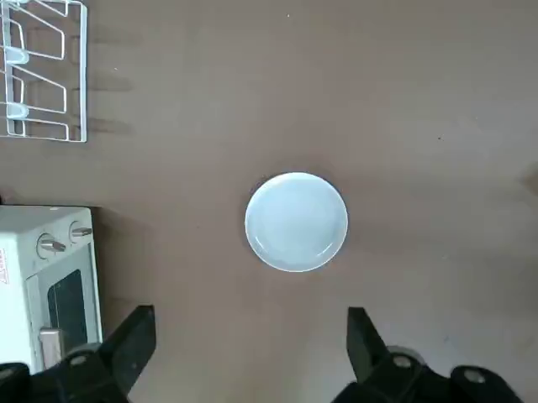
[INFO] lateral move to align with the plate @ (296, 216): right 5 cm
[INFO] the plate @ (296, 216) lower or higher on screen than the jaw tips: higher
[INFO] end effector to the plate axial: 44 cm
